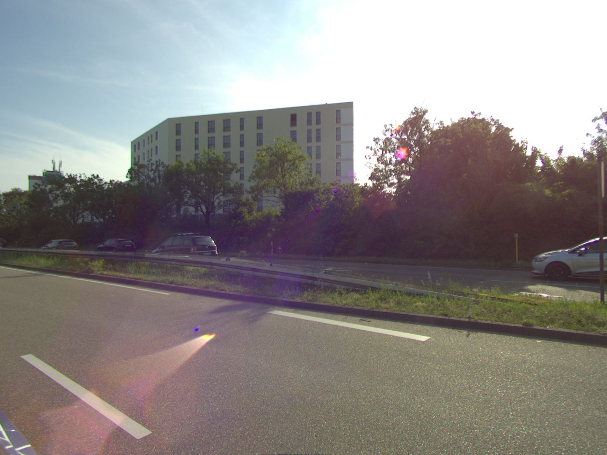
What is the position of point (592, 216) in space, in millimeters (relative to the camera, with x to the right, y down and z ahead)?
(13351, -484, 17860)

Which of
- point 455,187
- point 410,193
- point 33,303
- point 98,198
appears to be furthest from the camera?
point 98,198

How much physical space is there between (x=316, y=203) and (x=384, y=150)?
25.1 feet

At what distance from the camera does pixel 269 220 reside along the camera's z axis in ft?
107

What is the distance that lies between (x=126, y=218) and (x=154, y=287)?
37.1 metres

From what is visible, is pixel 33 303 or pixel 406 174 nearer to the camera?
pixel 33 303

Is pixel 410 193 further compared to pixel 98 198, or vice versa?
pixel 98 198

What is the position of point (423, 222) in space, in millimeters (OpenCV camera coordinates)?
(6750, -257, 21483)

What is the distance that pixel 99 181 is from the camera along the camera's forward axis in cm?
4891

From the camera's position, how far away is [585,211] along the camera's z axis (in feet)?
59.8

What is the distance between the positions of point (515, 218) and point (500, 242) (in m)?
1.31

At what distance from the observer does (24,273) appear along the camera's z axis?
16578 millimetres

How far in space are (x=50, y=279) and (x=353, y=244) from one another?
17.1 m

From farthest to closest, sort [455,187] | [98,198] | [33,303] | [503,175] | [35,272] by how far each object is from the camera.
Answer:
[98,198], [503,175], [455,187], [35,272], [33,303]

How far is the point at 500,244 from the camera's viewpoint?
1936 cm

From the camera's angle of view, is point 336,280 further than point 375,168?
No

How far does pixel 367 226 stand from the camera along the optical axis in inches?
972

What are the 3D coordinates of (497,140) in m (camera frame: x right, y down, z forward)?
(13.50, -5.89, 26.73)

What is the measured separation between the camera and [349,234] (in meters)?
24.5

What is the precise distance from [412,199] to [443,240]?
567cm

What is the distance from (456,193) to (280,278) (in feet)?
46.6

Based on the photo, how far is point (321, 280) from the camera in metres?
9.30

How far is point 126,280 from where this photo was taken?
38.7ft
